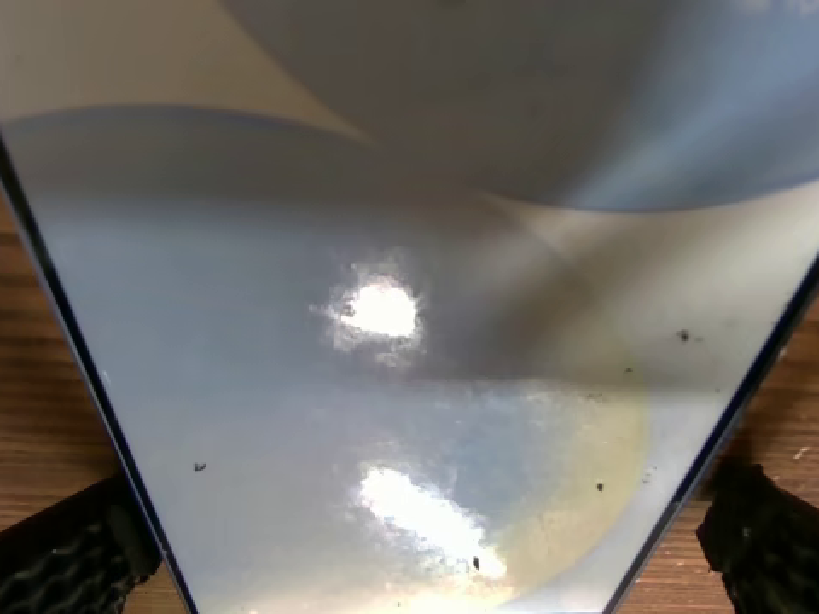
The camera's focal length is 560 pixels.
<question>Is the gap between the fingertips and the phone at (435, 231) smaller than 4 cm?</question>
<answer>no</answer>
